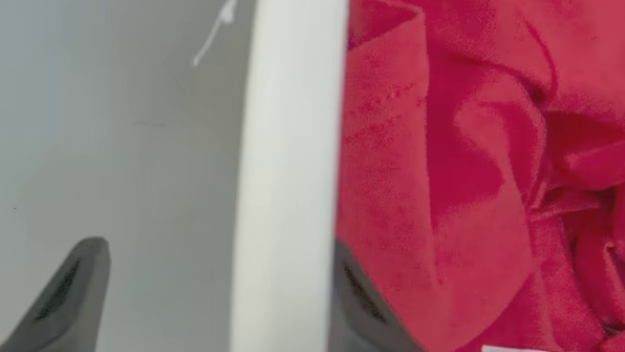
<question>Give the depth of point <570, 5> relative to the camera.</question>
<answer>14.3 cm.</answer>
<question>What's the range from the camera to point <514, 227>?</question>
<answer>15.1 cm.</answer>
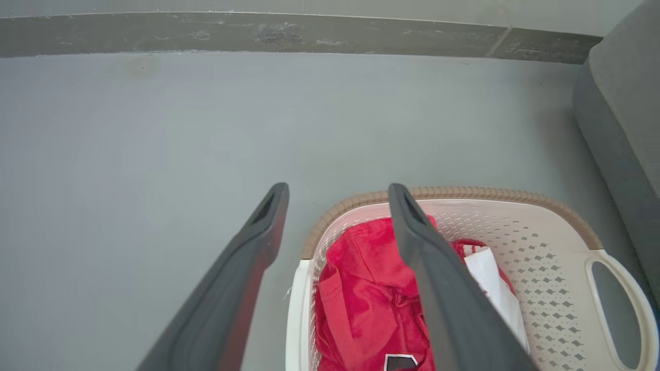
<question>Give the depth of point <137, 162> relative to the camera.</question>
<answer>36.2 cm.</answer>
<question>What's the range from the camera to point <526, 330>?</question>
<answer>27.4 cm.</answer>
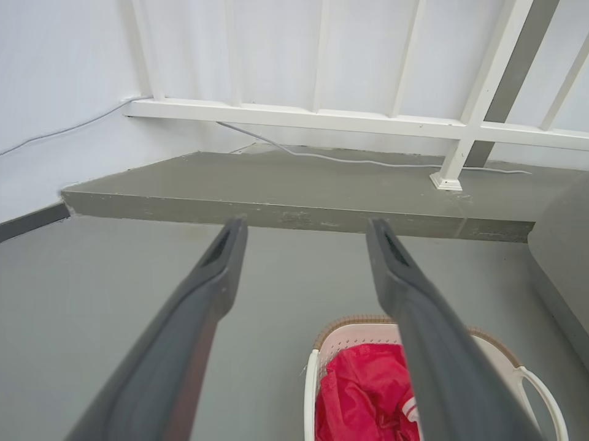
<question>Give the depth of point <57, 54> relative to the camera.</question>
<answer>57.3 cm.</answer>
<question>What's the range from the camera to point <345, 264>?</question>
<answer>69.6 cm.</answer>
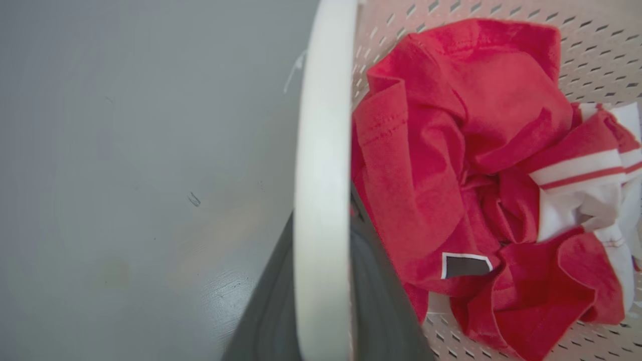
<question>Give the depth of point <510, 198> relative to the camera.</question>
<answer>15.9 cm.</answer>
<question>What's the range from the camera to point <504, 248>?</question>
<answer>16.5 cm.</answer>
